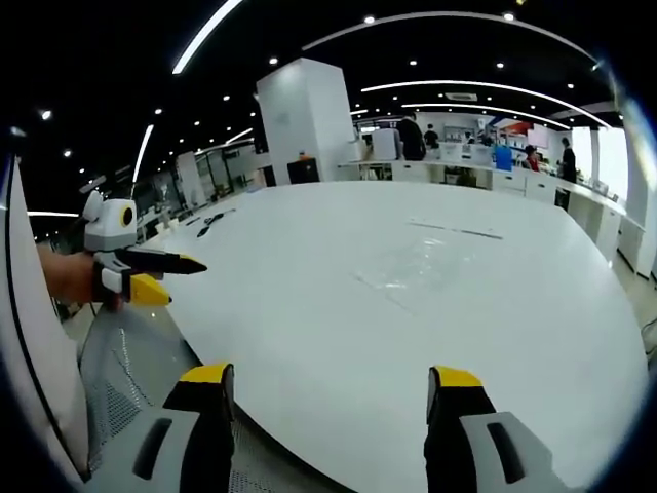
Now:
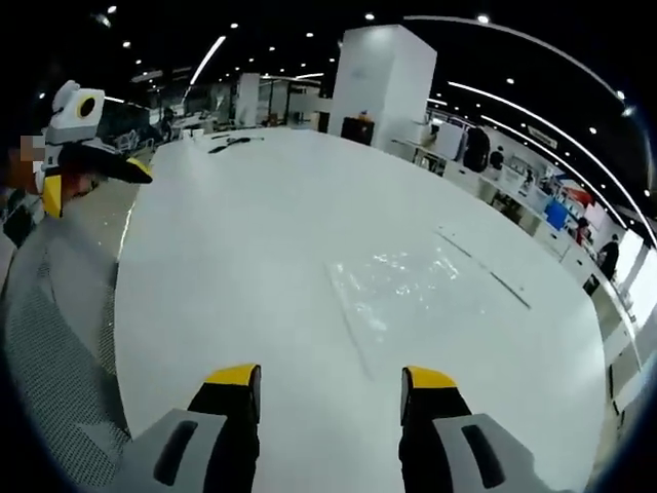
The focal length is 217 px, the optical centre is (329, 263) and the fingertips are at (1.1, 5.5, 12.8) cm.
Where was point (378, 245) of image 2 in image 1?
[371, 252]
